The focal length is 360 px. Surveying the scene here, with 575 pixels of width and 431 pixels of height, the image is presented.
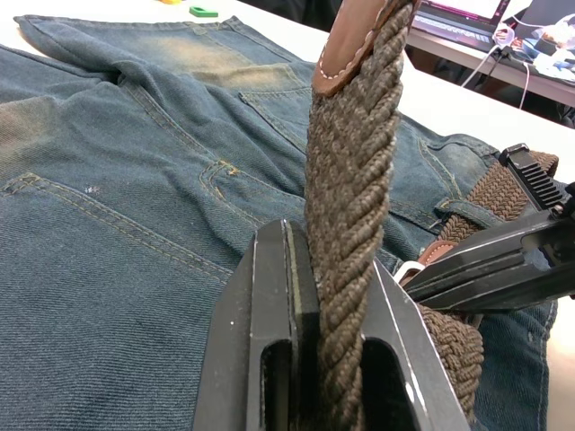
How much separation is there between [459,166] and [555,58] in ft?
3.73

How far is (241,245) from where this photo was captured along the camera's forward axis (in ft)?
0.64

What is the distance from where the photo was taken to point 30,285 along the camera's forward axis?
159 millimetres

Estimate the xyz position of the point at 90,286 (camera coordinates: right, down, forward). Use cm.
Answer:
(-9.0, 3.4, 16.4)

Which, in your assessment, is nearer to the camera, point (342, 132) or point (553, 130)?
point (342, 132)

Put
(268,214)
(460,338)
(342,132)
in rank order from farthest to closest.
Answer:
(268,214) → (460,338) → (342,132)

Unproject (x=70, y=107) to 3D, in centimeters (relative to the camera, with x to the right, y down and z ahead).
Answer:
(-15.2, -7.6, 25.3)

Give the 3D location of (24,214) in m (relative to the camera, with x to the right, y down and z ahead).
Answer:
(-0.137, 0.000, 0.187)

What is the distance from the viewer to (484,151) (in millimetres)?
320

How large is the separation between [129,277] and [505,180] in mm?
255

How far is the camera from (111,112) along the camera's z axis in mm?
265

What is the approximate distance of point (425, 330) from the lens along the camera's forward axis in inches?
2.43

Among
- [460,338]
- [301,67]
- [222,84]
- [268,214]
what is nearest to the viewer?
[460,338]

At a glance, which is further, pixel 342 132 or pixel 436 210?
pixel 436 210

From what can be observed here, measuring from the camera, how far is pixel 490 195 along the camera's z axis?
0.25 meters

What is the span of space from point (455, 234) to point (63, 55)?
0.37 m

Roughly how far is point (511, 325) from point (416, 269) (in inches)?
2.60

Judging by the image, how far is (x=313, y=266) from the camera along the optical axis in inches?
2.70

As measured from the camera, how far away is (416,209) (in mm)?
263

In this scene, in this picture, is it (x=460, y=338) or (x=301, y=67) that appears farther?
(x=301, y=67)

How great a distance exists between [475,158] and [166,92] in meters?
0.28

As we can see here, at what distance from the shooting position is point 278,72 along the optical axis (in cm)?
41.4

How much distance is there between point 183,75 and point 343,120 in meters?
0.31
